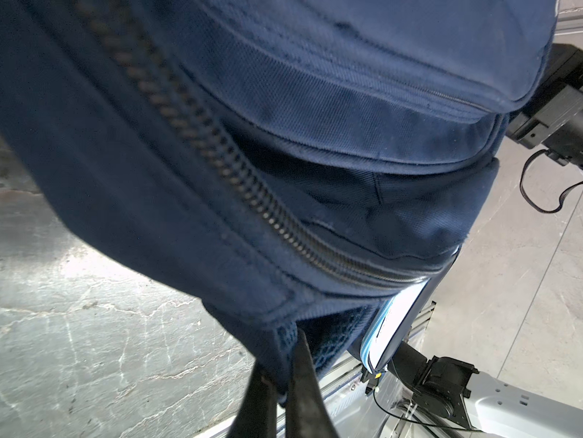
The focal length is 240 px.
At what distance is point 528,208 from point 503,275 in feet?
0.558

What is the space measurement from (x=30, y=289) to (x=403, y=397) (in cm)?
89.6

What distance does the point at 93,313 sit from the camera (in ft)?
0.411

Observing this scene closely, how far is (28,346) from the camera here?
11.1cm

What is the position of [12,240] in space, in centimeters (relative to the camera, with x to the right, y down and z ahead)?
(-11.4, 0.8, 9.6)

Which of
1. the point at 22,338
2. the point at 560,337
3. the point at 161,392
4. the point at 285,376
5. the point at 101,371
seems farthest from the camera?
the point at 560,337

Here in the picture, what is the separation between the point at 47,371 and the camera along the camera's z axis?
4.72 inches

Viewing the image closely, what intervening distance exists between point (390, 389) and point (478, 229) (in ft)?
1.533

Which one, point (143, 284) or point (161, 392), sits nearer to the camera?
point (143, 284)

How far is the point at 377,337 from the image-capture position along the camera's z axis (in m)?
0.313

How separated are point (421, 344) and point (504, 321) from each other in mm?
221

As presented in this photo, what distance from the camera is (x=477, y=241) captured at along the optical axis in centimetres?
70.5

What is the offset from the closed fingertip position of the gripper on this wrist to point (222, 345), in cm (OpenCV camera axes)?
(-5.1, 4.6, 10.0)

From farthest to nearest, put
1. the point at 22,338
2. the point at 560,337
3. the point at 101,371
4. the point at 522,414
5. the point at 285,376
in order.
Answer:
the point at 560,337
the point at 522,414
the point at 101,371
the point at 22,338
the point at 285,376

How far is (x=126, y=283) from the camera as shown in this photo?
131 mm

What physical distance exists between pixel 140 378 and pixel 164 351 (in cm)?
1.9

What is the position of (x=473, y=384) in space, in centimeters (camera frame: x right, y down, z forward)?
(27.9, 23.8, 39.8)

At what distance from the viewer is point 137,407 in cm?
16.2

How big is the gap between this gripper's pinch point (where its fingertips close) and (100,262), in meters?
0.098

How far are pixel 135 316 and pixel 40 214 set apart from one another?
70 millimetres

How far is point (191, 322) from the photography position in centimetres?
16.9

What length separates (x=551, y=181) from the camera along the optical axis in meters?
0.617

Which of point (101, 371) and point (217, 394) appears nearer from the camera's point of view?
point (101, 371)

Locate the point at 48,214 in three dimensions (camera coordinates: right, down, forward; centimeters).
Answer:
(-10.4, -0.2, 10.1)

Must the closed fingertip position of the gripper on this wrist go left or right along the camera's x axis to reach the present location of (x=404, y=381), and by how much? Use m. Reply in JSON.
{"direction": "right", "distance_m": 0.212}

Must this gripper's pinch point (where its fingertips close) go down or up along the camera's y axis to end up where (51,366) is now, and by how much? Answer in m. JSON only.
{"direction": "down", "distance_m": 0.021}

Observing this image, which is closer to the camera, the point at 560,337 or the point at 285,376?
the point at 285,376
